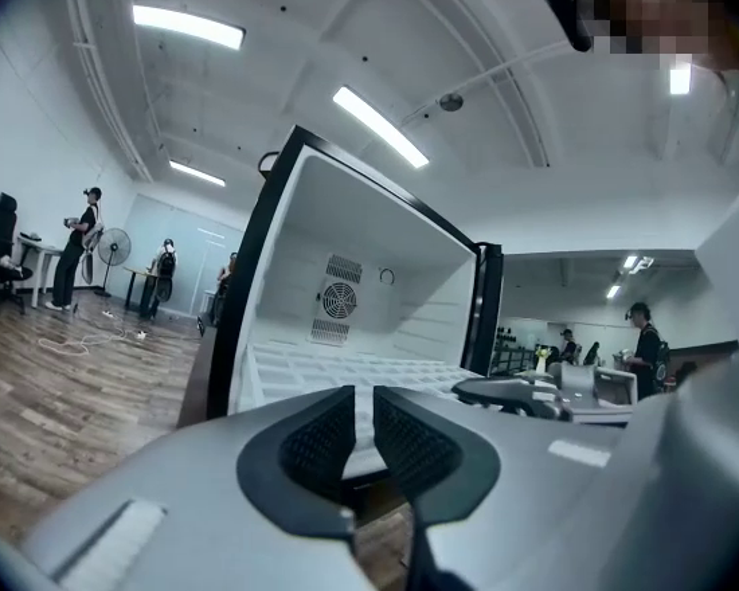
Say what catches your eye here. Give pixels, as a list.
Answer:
- shelf (332, 361)

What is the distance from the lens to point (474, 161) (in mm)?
2435

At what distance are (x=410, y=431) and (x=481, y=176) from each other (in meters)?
3.557

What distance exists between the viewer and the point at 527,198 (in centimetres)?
210.2

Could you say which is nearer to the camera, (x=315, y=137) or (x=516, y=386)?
(x=516, y=386)

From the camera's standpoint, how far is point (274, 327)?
0.372m

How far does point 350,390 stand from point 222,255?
4.583 meters

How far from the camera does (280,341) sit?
1.244ft

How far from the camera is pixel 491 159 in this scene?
2.289 metres

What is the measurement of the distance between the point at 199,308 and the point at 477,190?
17.588ft

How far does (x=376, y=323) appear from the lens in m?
0.502

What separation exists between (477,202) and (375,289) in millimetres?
2983

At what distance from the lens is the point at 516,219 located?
2.203 m

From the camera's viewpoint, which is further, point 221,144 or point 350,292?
point 221,144

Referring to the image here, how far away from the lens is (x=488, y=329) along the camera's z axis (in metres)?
0.350

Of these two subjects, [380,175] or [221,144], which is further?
[221,144]

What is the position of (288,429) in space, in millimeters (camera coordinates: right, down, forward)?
(-30, 50, 64)

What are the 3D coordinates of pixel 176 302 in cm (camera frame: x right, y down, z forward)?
(-377.3, 16.3, 303.9)
